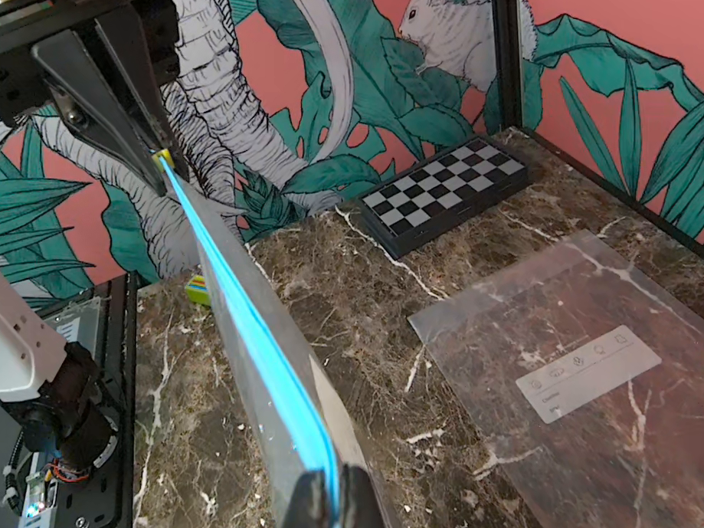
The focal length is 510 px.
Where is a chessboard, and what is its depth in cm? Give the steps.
Location: (468, 176)
Endpoints: (370, 233), (511, 154)
Size in pixels = sqrt((511 - 370)**2 + (233 - 154)**2) = 162 px
Physical size ~ 24.8 cm
Distance = focal length * physical size / size in pixels = 510 * 24.8 / 162 = 78.1 cm
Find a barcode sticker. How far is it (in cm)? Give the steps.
Location: (596, 368)
Endpoints: (529, 403), (643, 342)
Size in pixels = sqrt((643 - 529)**2 + (403 - 342)**2) = 129 px
Physical size ~ 13.9 cm
Distance = focal length * physical size / size in pixels = 510 * 13.9 / 129 = 55.0 cm
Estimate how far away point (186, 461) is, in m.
0.585
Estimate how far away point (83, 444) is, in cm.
57.9
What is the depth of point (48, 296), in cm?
87.0
